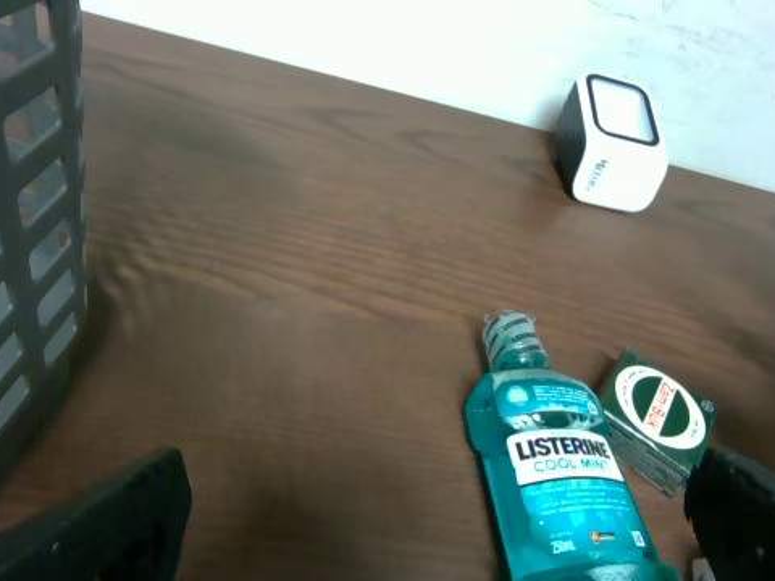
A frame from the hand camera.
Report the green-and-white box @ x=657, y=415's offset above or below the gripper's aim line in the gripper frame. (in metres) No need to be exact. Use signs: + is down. 0.12
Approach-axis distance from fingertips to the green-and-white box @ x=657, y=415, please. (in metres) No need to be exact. 0.16
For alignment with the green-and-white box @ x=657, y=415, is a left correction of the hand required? No
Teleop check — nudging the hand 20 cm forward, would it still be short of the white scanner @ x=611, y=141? Yes
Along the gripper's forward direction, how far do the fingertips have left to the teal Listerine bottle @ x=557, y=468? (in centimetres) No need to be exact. 11
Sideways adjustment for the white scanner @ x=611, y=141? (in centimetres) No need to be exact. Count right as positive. 16
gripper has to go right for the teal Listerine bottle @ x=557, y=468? Yes
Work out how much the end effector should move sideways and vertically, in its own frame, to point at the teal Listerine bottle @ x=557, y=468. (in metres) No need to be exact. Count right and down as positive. [0.06, 0.10]
